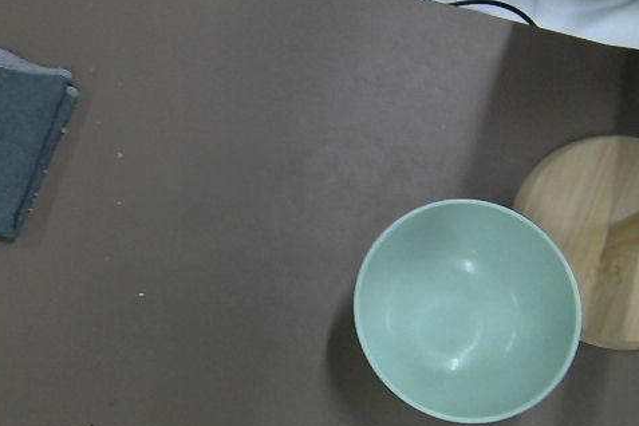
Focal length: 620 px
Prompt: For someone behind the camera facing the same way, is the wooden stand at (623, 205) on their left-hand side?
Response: no

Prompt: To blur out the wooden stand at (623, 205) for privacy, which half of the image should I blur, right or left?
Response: right

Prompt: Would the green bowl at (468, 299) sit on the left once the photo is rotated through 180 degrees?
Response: yes

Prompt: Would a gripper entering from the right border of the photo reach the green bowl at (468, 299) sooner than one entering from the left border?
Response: yes

